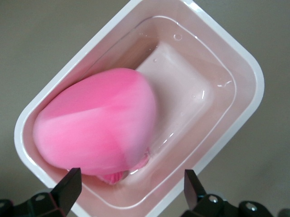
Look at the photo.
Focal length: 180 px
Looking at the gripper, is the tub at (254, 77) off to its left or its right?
Should be right.

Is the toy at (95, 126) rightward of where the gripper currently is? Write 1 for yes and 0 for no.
0

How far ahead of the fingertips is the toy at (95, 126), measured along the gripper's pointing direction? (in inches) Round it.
3 in in the pointing direction.

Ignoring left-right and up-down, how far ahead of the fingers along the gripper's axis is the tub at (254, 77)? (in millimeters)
Around 92 mm forward.

